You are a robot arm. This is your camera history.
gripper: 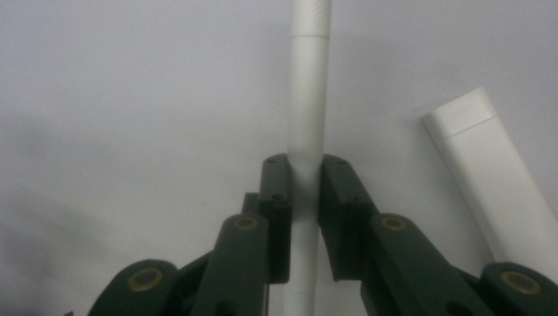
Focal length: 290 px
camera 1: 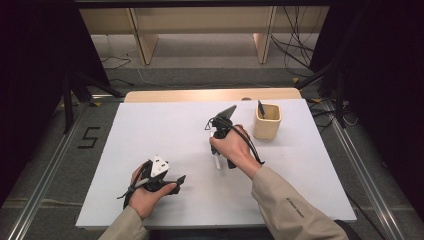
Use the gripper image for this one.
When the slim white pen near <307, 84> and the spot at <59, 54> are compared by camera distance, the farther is the spot at <59, 54>.
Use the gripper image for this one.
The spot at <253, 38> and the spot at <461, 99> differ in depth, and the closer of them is the spot at <461, 99>.
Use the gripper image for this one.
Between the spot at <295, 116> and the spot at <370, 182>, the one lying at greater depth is the spot at <370, 182>.
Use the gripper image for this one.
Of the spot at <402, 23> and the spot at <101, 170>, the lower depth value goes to the spot at <402, 23>.
